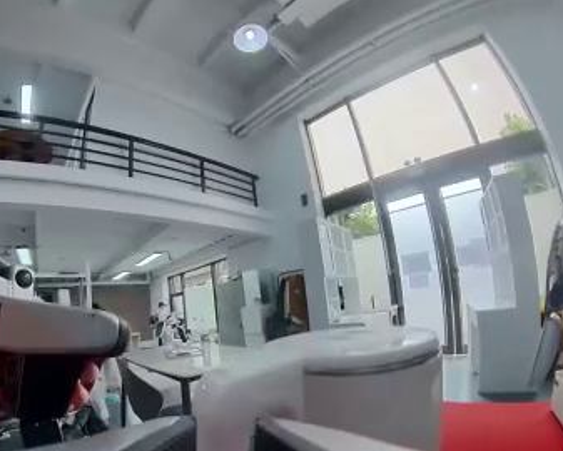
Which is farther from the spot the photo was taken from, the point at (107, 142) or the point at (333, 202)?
The point at (333, 202) is further away.
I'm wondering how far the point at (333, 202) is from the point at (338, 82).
Looks like 5.9 feet.
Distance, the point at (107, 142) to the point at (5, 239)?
I'd say 6.4 feet.
